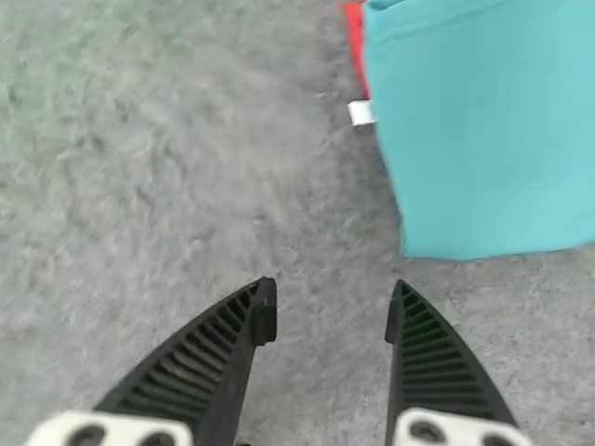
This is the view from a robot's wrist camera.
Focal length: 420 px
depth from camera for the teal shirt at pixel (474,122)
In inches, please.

around 9.3 in

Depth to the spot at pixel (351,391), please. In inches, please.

around 11.3 in

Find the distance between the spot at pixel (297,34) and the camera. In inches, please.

around 10.4 in

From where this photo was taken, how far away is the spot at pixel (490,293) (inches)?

around 11.4 in

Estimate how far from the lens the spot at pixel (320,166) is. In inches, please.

around 10.8 in

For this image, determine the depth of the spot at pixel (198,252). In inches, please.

around 10.7 in

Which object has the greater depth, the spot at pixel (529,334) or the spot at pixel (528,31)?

the spot at pixel (529,334)

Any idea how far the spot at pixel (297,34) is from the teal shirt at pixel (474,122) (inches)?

around 4.8 in

